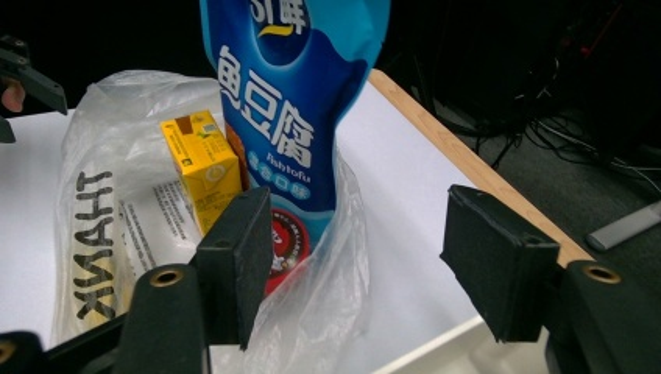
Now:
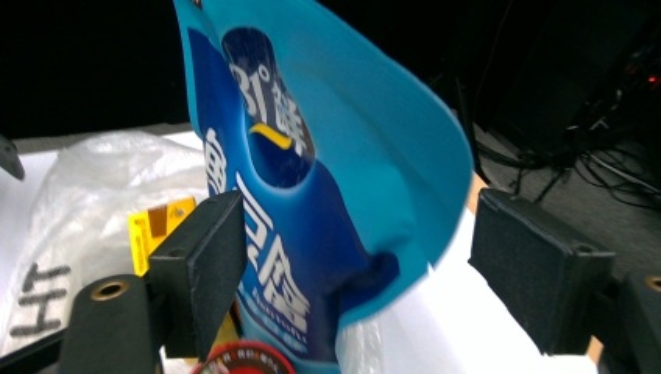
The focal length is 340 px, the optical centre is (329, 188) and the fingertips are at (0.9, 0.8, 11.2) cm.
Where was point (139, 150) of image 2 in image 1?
[155, 82]
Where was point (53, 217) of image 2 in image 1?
[85, 144]
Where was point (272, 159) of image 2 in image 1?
[277, 46]
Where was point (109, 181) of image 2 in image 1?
[131, 113]
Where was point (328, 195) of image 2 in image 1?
[321, 48]
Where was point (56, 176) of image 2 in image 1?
[84, 112]
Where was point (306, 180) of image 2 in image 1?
[305, 48]
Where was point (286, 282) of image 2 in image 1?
[295, 124]
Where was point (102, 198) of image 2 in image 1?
[124, 128]
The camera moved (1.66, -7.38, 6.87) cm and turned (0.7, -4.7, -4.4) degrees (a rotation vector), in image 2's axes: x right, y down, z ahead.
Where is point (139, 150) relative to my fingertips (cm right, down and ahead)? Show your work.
Same point in image 1: (155, 82)
Lens distortion: small
Corrected for the turn = (155, 82) rotated by (-0.7, 4.7, 4.4) degrees = (197, 79)
Parallax in y = 79 − 150 = -71 px
Pixels from centre = 79 − 188 = -109 px
Depth = (focal length × move down − pixels from centre × move ahead) ÷ parallax = (340 × (-7.38) − (-109) × 6.87) ÷ (-71) = (-2509.2 − (-748.83)) ÷ (-71) = -1760.37 ÷ (-71) = 24.8 cm
Right of the camera = (x − centre x) × depth ÷ focal length = (139 − 329) × 24.8 ÷ 340 = -13.9 cm
Down from the camera = (y − centre y) × depth ÷ focal length = (150 − 188) × 24.8 ÷ 340 = -2.8 cm
Offset = (right, down, depth) − fingertips = (-13.9, -2.8, 24.8) − (0.9, 0.8, 11.2) = (-14.8, -3.6, 13.6) cm
Would the fingertips close on that exact spot? no
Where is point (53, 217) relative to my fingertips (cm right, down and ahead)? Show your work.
Same point in image 1: (85, 144)
Lens distortion: small
Corrected for the turn = (85, 144) rotated by (-0.7, 4.7, 4.4) degrees = (129, 134)
Parallax in y = 134 − 217 = -83 px
Pixels from centre = 134 − 188 = -54 px
Depth = (focal length × move down − pixels from centre × move ahead) ÷ parallax = (340 × (-7.38) − (-54) × 6.87) ÷ (-83) = (-2509.2 − (-370.98)) ÷ (-83) = -2138.22 ÷ (-83) = 25.8 cm
Right of the camera ≈ -21.2 cm
Down from the camera ≈ 2.3 cm
Offset = (right, down, depth) − fingertips = (-21.2, 2.3, 25.8) − (0.9, 0.8, 11.2) = (-22.1, 1.5, 14.6) cm
Would the fingertips close on that exact spot? no
